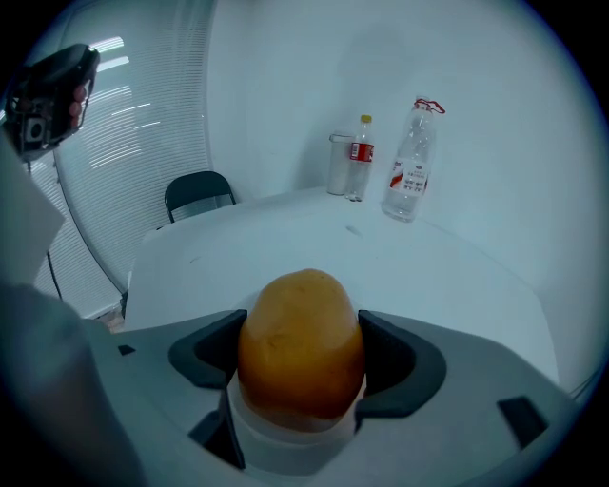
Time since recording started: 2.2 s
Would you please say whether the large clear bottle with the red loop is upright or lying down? Upright.
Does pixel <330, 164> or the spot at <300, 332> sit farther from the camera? Pixel <330, 164>.
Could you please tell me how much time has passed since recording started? 2.2 seconds have passed since recording started.
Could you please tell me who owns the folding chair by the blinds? Can't tell from the photo.
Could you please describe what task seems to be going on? Holding a rounded orange-brown object with a gripper.
